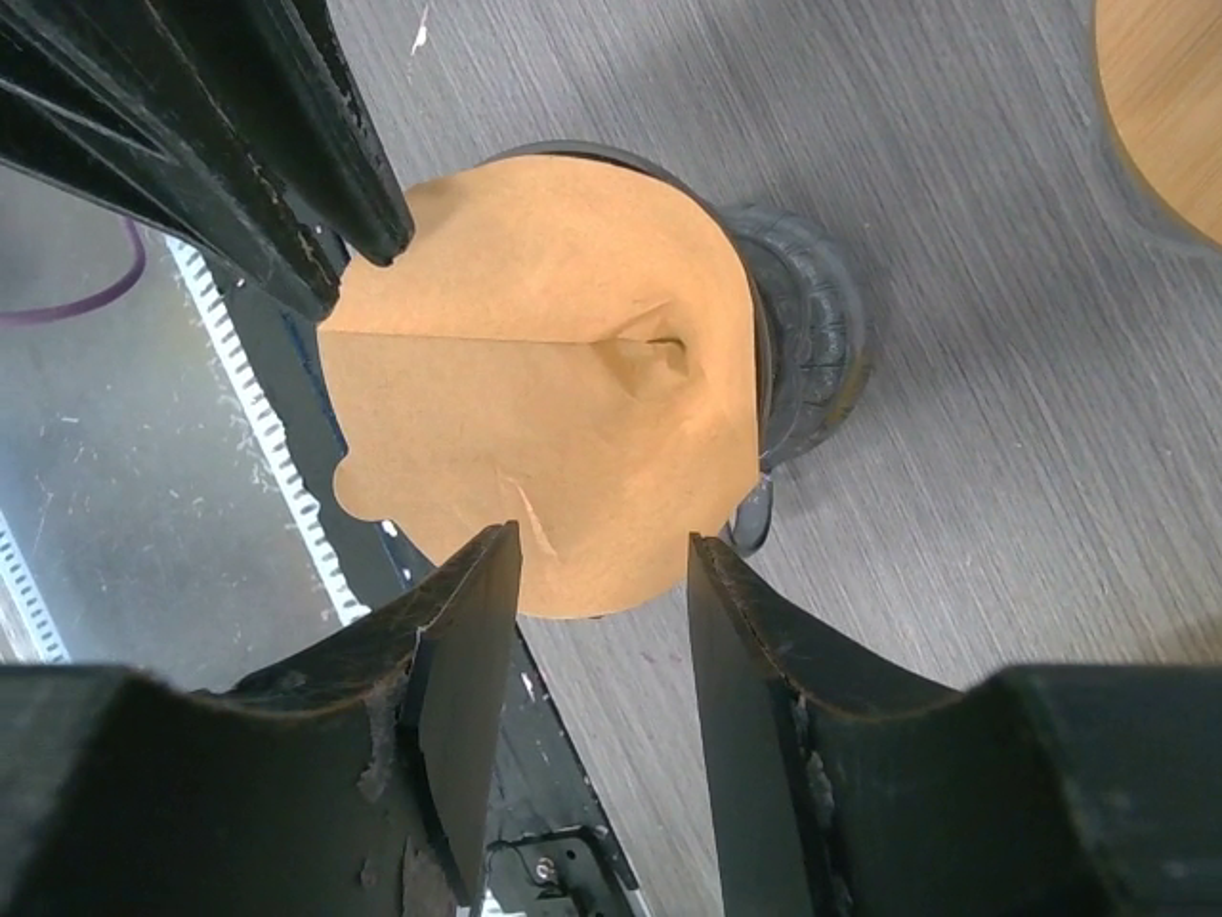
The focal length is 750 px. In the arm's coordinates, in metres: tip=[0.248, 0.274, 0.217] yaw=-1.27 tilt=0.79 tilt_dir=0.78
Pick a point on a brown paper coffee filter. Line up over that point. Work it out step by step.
Brown paper coffee filter: at (545, 371)
Spot straight below the gripper: (666, 506)
Error right in the picture ≈ -0.041 m
Error up in the picture ≈ 0.030 m
Picture right, in the arm's axes = (cos(yaw), sin(yaw)) = (cos(-1.27), sin(-1.27)) = (0.296, -0.955)
Picture up, in the arm's axes = (-sin(yaw), cos(yaw)) = (0.955, 0.296)
Move = error right · picture right + error up · picture up = -0.041 · (0.296, -0.955) + 0.030 · (0.955, 0.296) = (0.017, 0.048) m
Goal = tip + move = (0.248, 0.274) + (0.017, 0.048) = (0.265, 0.322) m
Length of the move = √(0.017² + 0.048²) = 0.051 m
Lined up to begin with (within 0.02 m)? 0.051 ≥ 0.02, so no
